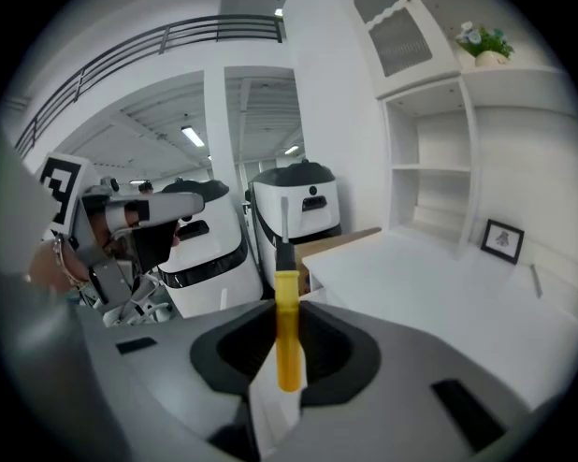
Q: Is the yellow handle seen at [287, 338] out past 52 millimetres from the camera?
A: Yes.
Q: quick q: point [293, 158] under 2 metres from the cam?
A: No.
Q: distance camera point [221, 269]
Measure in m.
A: 0.718 metres.
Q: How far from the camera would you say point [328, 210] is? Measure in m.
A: 0.842 metres.
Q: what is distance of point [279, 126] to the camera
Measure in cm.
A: 326.1 centimetres.
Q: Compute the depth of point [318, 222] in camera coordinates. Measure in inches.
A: 32.6 inches.
